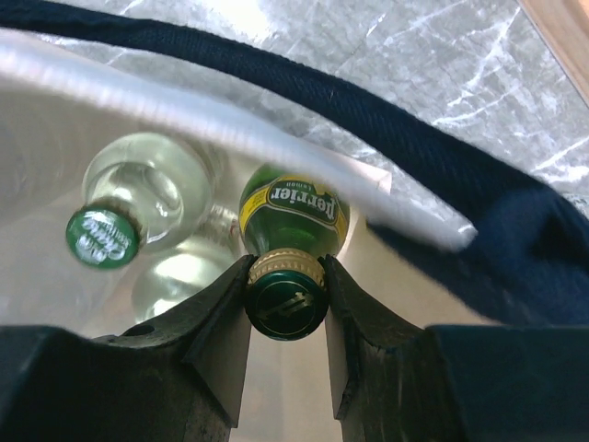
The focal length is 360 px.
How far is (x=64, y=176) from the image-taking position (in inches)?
7.07

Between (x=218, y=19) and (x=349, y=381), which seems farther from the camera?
(x=218, y=19)

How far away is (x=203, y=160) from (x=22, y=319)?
0.372 ft

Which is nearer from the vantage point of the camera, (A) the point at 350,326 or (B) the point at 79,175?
(A) the point at 350,326

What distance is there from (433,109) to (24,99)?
0.275m

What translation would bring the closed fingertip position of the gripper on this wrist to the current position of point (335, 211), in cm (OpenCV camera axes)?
(2.1, -2.2, 1.8)

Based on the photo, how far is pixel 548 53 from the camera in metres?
0.293

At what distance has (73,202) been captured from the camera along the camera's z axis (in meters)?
0.191

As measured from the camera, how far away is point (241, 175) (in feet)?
0.980

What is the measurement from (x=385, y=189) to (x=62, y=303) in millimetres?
246

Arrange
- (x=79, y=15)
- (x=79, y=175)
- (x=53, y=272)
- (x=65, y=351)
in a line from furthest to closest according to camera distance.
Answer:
1. (x=79, y=15)
2. (x=79, y=175)
3. (x=53, y=272)
4. (x=65, y=351)

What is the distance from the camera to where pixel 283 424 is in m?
0.212

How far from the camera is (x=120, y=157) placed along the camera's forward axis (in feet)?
0.565

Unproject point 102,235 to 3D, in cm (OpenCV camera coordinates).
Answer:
(-7.5, 0.6, 13.6)

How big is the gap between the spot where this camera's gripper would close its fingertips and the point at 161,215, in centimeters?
7.0

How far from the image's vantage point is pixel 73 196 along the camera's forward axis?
19.0 centimetres

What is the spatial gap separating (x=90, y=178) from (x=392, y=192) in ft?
0.772

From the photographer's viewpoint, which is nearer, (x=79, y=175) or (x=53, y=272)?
(x=53, y=272)

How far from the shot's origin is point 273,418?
0.708 feet

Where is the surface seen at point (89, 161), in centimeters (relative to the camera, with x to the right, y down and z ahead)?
(-11.6, -3.1, 19.6)

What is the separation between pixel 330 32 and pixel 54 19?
194 mm

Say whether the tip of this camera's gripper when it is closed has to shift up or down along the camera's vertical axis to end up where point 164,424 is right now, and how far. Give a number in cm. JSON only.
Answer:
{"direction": "down", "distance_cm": 1.8}

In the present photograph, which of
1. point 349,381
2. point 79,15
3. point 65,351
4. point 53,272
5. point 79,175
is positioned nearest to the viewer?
point 65,351

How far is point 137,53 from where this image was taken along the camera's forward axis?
265 mm

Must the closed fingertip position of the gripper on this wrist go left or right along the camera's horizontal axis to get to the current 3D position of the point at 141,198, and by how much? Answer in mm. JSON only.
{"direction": "left", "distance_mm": 65}

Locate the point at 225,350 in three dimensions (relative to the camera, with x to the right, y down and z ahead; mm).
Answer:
(-20, 36, 98)

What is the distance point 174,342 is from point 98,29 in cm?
27.2
